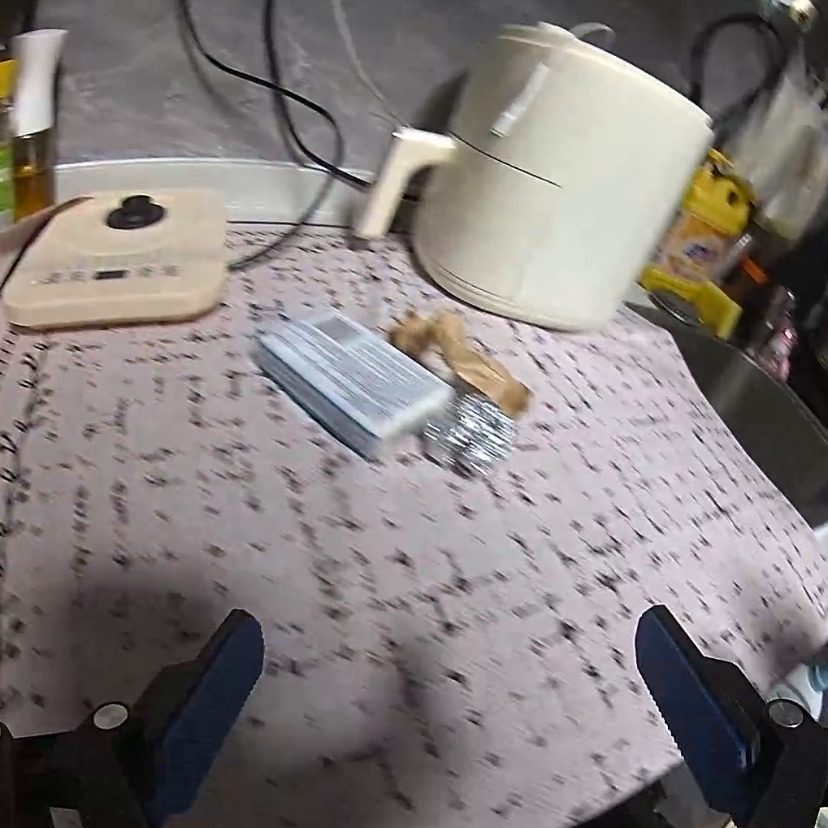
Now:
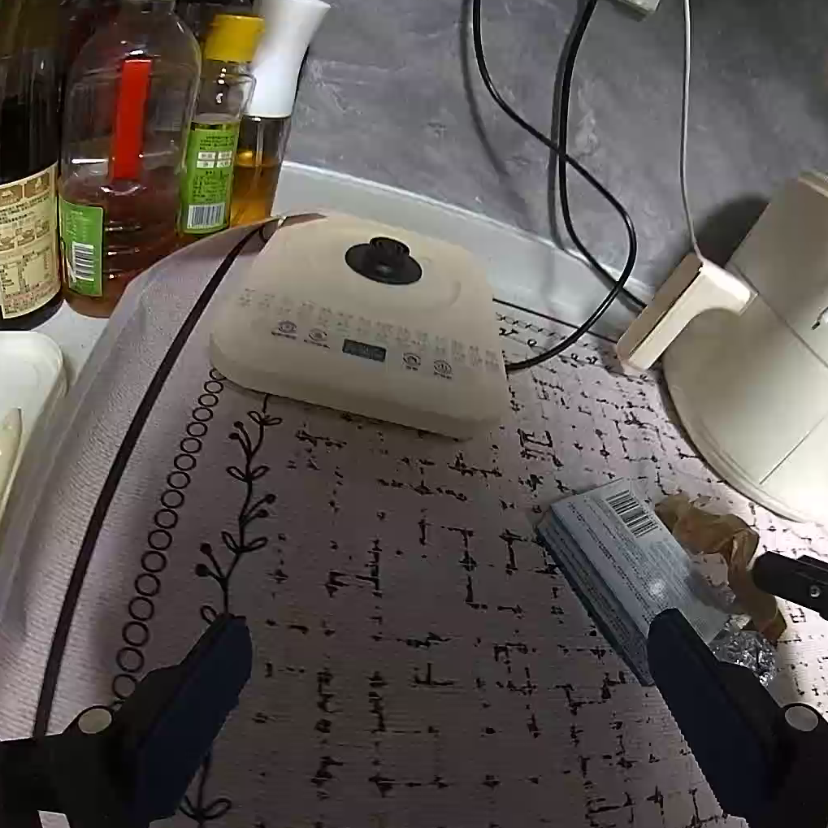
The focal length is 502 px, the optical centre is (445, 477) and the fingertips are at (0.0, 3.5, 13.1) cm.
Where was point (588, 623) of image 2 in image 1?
[308, 422]
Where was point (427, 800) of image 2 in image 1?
[161, 572]
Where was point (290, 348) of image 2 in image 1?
[56, 289]
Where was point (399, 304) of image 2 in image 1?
[143, 239]
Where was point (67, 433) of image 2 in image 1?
out of view
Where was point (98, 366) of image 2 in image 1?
out of view
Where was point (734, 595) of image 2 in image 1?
[458, 376]
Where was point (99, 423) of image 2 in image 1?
out of view
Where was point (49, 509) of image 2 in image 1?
out of view
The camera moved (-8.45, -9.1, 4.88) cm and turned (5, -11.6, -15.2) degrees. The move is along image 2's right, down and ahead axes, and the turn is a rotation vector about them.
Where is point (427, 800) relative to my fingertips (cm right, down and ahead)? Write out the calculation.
In image 1: (161, 572)
Lens distortion: too large to triangulate
Depth by eye ~ 15.7 cm
Right of the camera ~ -0.7 cm
Down from the camera ~ 11.9 cm
From the fingertips = (right, down, depth) - fingertips = (-0.7, 11.9, 15.7) - (0.0, 3.5, 13.1) = (-0.7, 8.4, 2.6) cm
Would closing now pinch that exact spot? no
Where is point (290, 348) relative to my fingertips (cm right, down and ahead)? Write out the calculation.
In image 1: (56, 289)
Lens distortion: too large to triangulate
Depth by eye ~ 24.4 cm
Right of the camera ~ -8.0 cm
Down from the camera ~ -6.6 cm
From the fingertips = (right, down, depth) - fingertips = (-8.0, -6.6, 24.4) - (0.0, 3.5, 13.1) = (-8.0, -10.1, 11.3) cm
Would closing now pinch that exact spot? no
